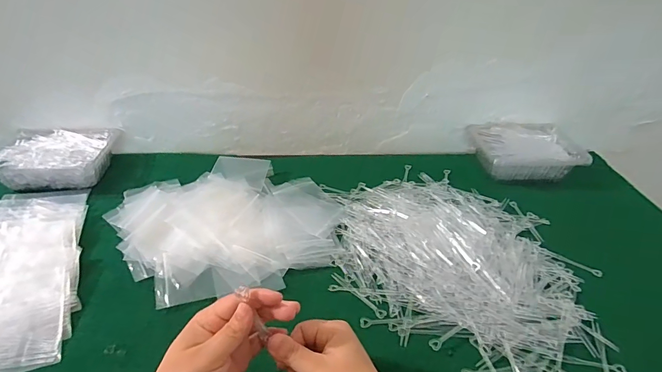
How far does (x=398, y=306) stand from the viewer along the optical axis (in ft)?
1.528

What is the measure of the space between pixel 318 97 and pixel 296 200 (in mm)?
197

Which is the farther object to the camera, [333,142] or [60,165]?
[333,142]

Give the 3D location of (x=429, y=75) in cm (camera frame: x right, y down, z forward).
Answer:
(17.1, -19.3, 67.4)

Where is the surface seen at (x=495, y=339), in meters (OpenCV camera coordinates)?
(0.182, 0.170, 0.428)

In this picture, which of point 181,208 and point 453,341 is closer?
point 453,341

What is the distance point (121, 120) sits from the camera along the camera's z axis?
2.162 feet

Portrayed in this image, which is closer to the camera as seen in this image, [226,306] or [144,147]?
[226,306]

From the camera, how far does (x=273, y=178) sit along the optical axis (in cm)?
66.1

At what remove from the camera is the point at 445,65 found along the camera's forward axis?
0.670 metres

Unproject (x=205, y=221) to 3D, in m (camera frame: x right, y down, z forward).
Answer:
(-0.176, 0.050, 0.543)

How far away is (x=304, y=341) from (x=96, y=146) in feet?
1.615

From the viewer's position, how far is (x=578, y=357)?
42.1 cm

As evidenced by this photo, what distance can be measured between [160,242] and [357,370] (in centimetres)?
32.5

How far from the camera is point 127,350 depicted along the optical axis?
16.23 inches

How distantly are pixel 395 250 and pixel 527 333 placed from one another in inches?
6.96

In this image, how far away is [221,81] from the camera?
0.643 meters

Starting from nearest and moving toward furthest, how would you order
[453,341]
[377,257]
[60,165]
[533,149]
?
[453,341], [377,257], [60,165], [533,149]

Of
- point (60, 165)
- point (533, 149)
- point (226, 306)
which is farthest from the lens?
point (533, 149)

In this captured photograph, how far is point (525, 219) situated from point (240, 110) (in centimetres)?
50.1

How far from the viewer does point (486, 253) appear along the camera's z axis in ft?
1.679

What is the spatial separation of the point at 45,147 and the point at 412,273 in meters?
0.588

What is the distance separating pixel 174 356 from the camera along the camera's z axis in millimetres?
306
